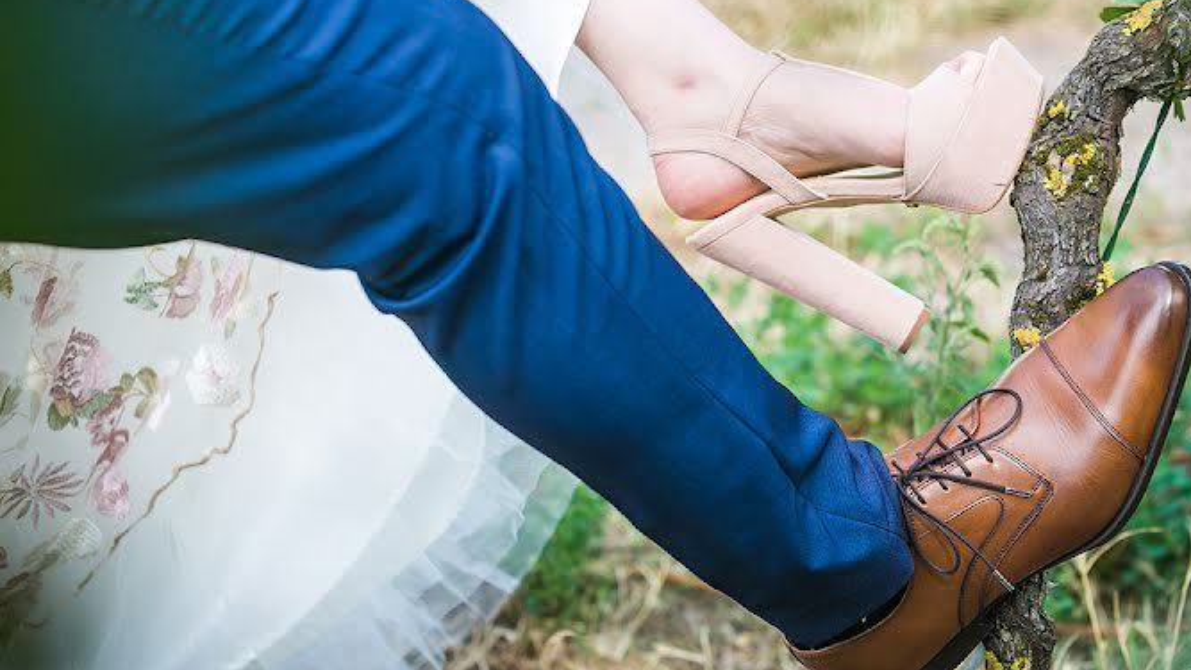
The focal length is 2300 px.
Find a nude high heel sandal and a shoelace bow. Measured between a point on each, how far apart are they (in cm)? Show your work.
Nude high heel sandal: pixel (931, 175), depth: about 119.7 cm
Shoelace bow: pixel (945, 476), depth: about 118.5 cm
Difference in the image plane: about 15.5 cm
Depth difference = 119.7 - 118.5 = 1.2 cm
Total distance = sqrt(difference in the image plane^2 + depth difference^2) = sqrt(15.5^2 + 1.2^2) = 15.5 cm
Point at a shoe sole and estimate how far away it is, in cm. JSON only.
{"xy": [1111, 527], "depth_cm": 117.6}
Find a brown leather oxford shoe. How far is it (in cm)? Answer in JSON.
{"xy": [1029, 474], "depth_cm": 117.6}
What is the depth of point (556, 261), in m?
1.005
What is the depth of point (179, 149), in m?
0.950
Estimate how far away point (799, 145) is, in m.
1.211
